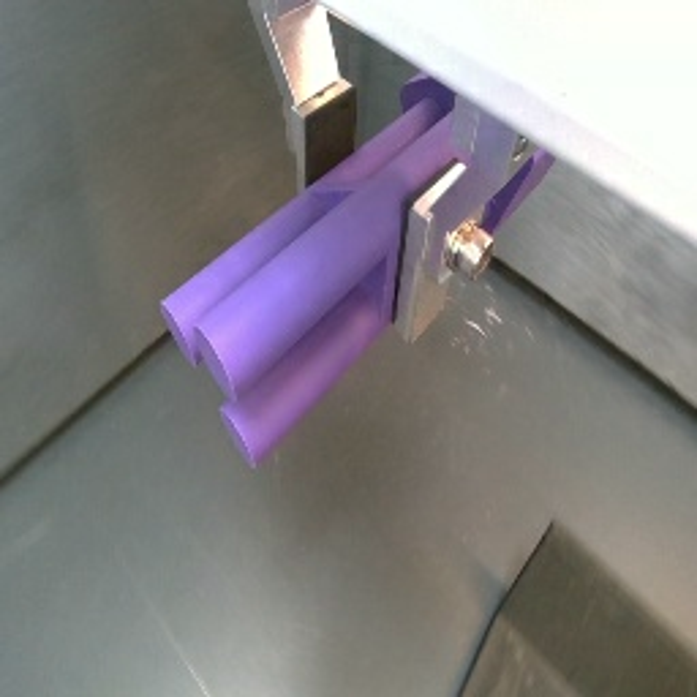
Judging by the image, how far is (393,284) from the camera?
12.8cm

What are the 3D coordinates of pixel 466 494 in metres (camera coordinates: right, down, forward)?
(0.066, 0.056, 0.221)

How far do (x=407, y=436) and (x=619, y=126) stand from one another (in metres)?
0.184

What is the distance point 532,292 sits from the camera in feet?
0.936

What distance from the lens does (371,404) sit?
0.243 meters

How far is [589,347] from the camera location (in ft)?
0.879

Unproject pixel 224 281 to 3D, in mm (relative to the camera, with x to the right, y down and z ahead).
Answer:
(-29, -13, 108)

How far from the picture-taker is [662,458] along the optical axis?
0.235m

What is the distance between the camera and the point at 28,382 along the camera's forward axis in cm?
21.1

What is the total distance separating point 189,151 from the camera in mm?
252

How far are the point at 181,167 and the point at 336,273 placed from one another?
0.181 metres

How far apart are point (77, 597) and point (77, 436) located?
0.064m

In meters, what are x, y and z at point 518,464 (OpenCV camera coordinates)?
(0.097, 0.046, 0.230)

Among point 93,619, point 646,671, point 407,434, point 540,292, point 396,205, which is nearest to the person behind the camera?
point 396,205

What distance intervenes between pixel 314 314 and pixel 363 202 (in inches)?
1.12

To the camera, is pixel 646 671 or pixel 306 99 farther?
pixel 646 671

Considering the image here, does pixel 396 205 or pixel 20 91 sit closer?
pixel 396 205

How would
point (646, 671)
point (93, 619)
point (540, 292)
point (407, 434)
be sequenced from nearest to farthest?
1. point (646, 671)
2. point (93, 619)
3. point (407, 434)
4. point (540, 292)

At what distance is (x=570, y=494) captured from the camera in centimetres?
22.3

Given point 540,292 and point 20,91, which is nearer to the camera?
point 20,91

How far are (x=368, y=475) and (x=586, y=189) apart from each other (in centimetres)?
18.9

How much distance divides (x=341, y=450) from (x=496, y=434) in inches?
3.44

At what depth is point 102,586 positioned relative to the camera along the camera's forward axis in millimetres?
193
